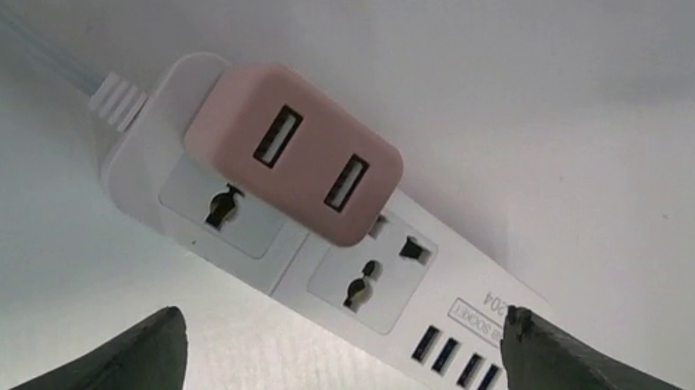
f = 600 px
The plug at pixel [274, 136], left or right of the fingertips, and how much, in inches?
0.5 inches left

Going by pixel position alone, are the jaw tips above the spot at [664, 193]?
no

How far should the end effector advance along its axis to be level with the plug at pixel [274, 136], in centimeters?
~1.5 centimeters

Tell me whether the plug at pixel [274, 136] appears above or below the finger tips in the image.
above

